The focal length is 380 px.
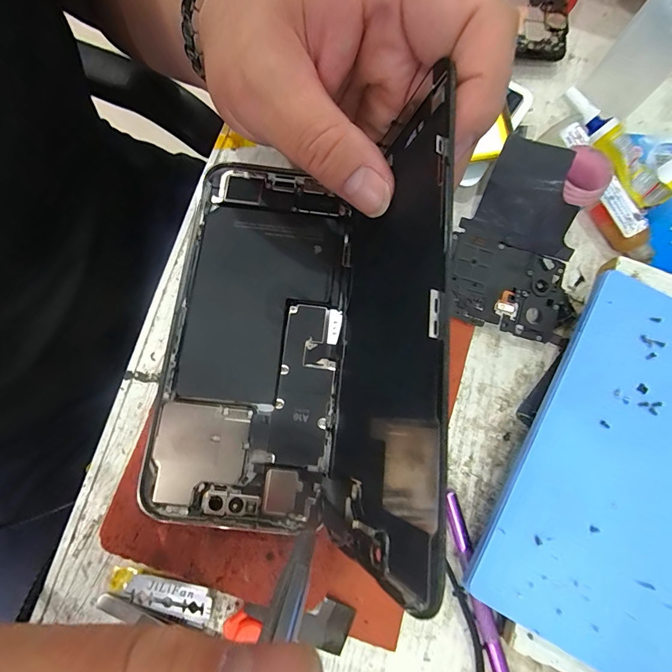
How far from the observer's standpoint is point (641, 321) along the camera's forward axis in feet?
0.61

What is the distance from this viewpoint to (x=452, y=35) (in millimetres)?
114

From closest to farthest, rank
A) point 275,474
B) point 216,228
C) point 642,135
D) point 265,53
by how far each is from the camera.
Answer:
point 265,53
point 275,474
point 216,228
point 642,135

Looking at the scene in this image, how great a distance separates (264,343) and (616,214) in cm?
20.1

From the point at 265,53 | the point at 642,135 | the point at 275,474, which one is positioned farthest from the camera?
the point at 642,135

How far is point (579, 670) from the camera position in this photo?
16.5 cm

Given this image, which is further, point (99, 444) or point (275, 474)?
point (99, 444)

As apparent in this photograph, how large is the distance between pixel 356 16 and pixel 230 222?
0.09m

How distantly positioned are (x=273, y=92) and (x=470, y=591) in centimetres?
21.4

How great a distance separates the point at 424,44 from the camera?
0.12 metres

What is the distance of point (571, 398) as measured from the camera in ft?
0.58

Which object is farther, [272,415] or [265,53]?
[272,415]

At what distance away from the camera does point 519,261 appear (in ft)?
0.69

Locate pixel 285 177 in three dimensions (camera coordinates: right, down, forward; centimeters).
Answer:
(-2.5, -7.7, 18.4)

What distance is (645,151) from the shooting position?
0.763 feet

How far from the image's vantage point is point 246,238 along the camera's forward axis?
0.576 ft

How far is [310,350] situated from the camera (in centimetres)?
16.6

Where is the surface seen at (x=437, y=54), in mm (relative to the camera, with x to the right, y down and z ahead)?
(32, -89, 121)

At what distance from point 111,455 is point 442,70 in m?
0.22

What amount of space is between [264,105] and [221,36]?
0.04 m

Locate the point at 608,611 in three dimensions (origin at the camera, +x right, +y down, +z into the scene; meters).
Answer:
(0.117, 0.118, 0.163)

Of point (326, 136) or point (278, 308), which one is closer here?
point (326, 136)

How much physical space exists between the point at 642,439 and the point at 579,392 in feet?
0.11
